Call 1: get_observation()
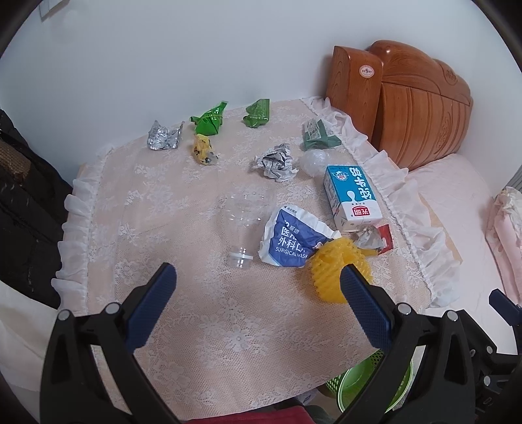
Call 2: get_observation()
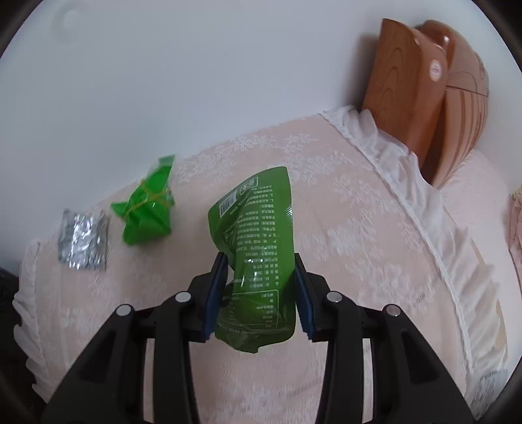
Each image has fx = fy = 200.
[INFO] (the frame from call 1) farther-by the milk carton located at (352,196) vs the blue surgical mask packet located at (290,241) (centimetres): 4.3
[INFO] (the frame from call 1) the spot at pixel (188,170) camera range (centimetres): 35.9
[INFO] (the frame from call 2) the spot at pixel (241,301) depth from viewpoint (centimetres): 8.9
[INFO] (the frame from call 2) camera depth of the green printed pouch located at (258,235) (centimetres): 9.6
